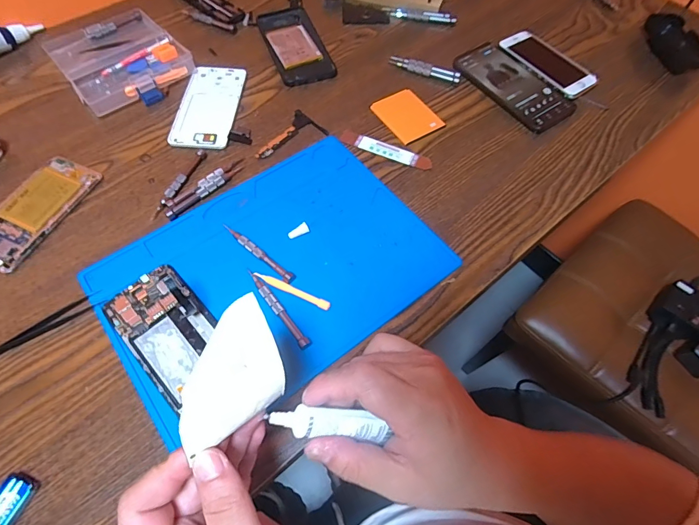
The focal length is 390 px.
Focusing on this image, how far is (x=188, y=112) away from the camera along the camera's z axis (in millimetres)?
507

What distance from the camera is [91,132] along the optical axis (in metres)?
0.494

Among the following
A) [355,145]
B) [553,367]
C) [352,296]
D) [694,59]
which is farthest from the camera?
[553,367]

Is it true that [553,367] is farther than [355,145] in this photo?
Yes

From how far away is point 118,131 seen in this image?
49.4cm

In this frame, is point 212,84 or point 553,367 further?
point 553,367

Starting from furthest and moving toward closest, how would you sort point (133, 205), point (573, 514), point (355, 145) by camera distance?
point (355, 145) → point (133, 205) → point (573, 514)

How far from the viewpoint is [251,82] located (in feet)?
1.781

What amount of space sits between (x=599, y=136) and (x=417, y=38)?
29.1cm

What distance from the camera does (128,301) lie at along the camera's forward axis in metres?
0.373

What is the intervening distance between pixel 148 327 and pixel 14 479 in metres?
0.144

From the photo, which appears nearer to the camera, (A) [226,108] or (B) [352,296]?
(B) [352,296]

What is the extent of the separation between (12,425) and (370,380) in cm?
33.0

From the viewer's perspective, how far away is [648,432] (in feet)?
2.145

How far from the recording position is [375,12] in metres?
0.624

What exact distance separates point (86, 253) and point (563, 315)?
2.565 ft

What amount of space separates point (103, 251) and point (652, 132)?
68.1 centimetres

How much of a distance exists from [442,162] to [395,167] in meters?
0.059

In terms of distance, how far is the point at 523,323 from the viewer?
0.736m

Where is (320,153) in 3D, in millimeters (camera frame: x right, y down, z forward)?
(-35, -131, 480)

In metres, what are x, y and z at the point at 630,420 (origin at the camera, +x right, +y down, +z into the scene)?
(0.483, 0.273, 0.671)

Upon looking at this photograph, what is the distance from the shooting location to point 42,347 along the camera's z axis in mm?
361

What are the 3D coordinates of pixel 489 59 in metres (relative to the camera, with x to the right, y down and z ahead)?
(0.198, -0.285, 0.562)
